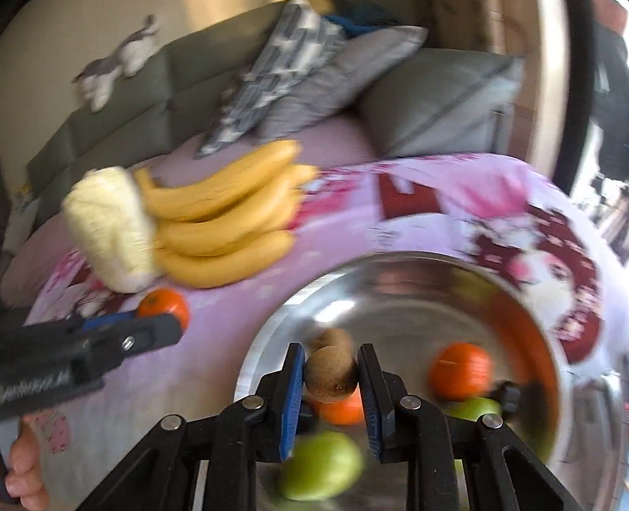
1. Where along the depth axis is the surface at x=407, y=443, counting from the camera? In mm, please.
63 millimeters
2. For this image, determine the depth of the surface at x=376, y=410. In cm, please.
7.4 centimeters
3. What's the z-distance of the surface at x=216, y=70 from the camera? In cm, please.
86.4 centimeters
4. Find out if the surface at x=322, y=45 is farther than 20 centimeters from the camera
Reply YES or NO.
YES
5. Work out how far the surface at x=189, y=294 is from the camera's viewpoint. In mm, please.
292 millimeters
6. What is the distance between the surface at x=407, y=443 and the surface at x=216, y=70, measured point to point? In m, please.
1.218 meters
